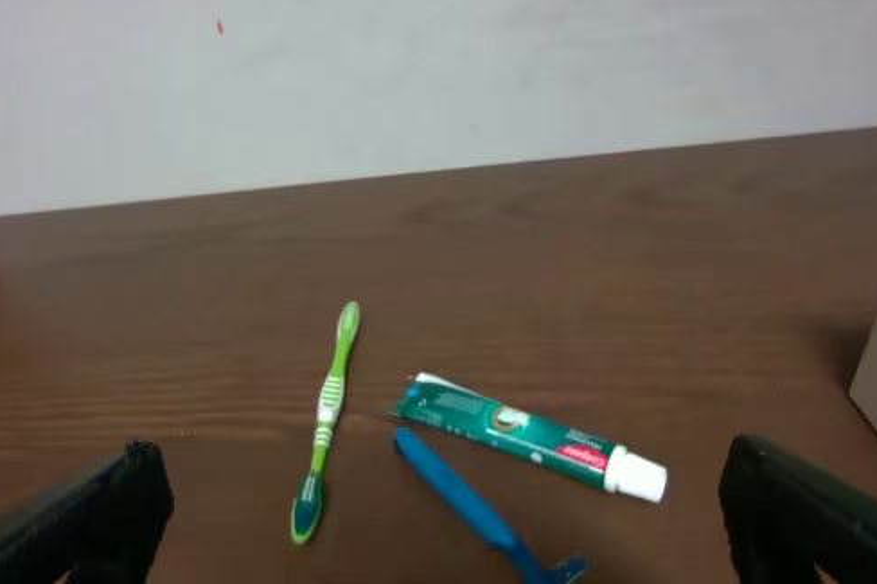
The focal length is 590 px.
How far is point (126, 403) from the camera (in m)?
0.36
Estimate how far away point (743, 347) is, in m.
0.34
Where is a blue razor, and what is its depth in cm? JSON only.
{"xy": [448, 484], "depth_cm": 26.8}
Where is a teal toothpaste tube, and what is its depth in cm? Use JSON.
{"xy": [439, 405], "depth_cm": 31.5}
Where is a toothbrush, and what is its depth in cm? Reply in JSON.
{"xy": [308, 502], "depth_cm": 27.5}
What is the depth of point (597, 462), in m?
0.27
